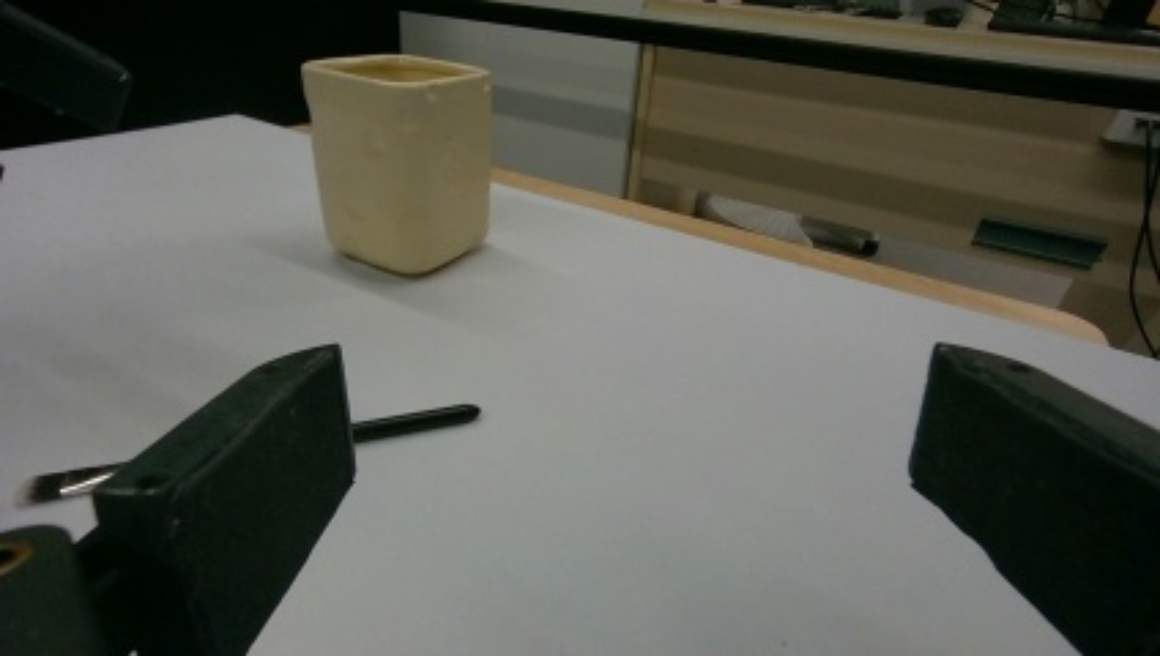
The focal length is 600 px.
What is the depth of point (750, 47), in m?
1.021
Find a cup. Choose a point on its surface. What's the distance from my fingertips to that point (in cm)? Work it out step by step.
Where the fingertips would meet: at (625, 362), depth ≈ 11.2 cm
Cup: at (400, 107), depth ≈ 29.2 cm
Ahead = object depth - fingertip depth = 29.2 - 11.2 = 18.0 cm
Right of the fingertips ≈ -9.6 cm
Down from the fingertips ≈ -11.5 cm
Total distance = √(ahead² + right² + down²) = √(18.0² + (-9.6)² + (-11.5)²) = 23.4 cm
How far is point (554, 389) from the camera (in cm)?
26.7
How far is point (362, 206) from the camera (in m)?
0.328
